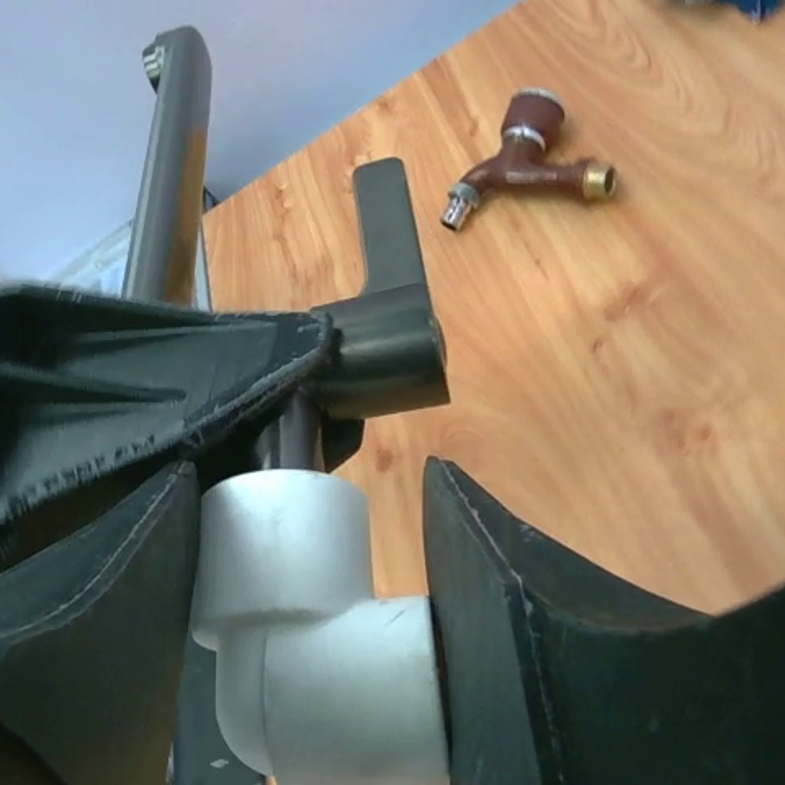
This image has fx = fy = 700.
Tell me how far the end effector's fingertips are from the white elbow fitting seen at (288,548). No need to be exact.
3 cm
